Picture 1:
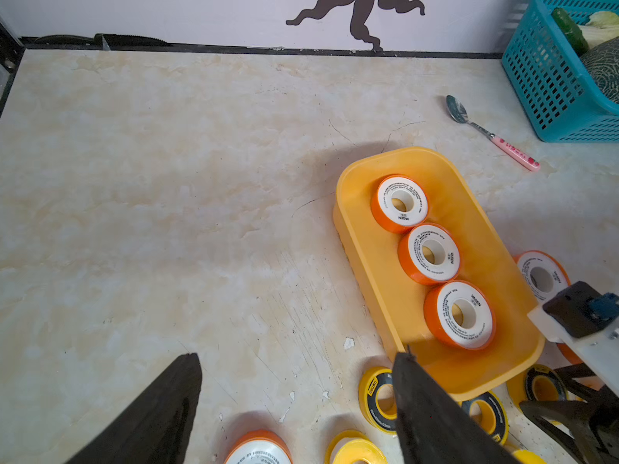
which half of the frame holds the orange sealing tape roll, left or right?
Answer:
Right
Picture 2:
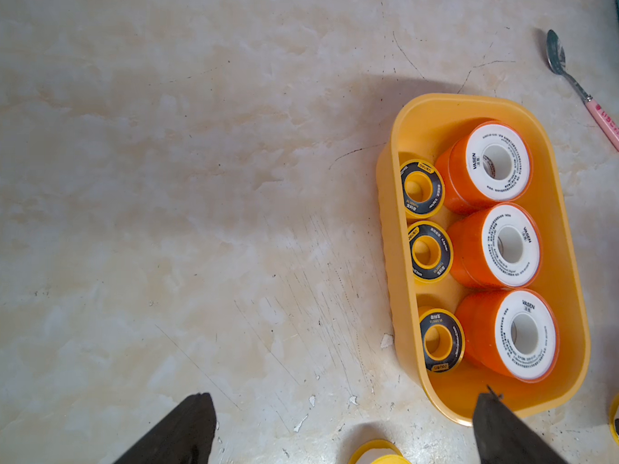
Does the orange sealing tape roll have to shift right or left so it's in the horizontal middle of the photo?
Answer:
Left
